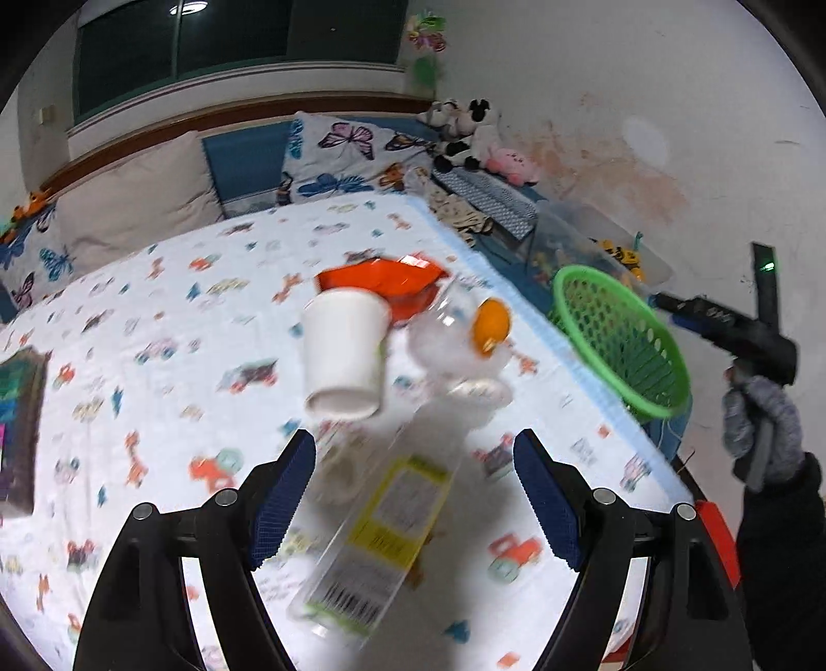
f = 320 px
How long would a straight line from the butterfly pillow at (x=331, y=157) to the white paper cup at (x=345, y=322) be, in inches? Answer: about 39.5 in
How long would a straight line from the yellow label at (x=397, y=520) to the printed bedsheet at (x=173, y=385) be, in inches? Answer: about 9.1 in
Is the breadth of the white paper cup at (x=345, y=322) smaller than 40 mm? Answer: no
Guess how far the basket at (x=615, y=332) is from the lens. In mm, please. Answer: about 485 mm
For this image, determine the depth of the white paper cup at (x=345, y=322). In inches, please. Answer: about 9.0 in
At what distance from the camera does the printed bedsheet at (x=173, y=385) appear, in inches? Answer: about 9.0 in
